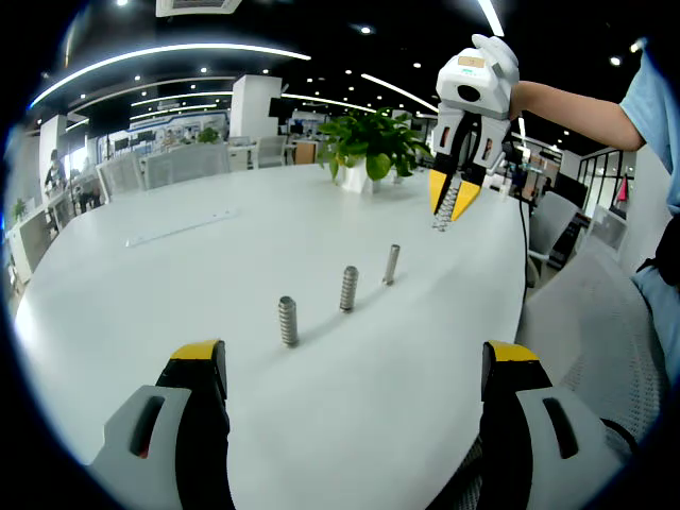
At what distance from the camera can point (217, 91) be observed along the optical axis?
3.86m

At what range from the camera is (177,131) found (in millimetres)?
3814

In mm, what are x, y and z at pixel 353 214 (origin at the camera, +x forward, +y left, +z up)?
(553, -9, 83)

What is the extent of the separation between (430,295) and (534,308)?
18.1 centimetres

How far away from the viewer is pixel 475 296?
29.7cm

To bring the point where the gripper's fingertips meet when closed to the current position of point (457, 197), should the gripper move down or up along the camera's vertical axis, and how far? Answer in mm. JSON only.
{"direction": "up", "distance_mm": 111}

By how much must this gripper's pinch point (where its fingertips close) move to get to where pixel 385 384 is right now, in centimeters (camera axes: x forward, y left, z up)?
(5.8, -2.8, -6.4)

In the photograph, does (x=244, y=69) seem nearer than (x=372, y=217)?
No

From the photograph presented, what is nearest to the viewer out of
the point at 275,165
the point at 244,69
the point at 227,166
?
the point at 227,166

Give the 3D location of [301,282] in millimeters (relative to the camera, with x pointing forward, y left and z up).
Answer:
(296, 65, -46)

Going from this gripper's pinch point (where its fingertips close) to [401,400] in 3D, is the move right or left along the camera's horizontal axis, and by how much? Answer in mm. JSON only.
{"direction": "right", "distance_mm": 41}

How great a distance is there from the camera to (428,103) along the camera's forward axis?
4941 mm

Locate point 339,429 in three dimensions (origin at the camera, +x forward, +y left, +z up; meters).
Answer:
(0.131, 0.008, -0.140)

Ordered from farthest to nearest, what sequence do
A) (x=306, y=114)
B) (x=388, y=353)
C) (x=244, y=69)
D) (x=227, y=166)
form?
(x=306, y=114) → (x=244, y=69) → (x=227, y=166) → (x=388, y=353)

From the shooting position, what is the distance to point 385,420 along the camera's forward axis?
0.462 feet

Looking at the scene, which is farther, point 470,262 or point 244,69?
point 244,69

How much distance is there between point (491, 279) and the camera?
1.121 ft

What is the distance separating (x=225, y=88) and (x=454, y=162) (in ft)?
20.26

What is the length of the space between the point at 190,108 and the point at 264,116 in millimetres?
2389

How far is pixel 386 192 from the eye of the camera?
78.9 centimetres

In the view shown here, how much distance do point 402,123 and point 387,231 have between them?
1.277 ft

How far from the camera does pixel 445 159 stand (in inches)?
8.43

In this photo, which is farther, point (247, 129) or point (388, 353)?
point (247, 129)

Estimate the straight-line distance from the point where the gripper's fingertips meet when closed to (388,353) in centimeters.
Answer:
10.8

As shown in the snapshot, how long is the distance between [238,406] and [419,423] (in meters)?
0.15

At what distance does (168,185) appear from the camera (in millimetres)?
738

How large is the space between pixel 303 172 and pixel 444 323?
0.95 m
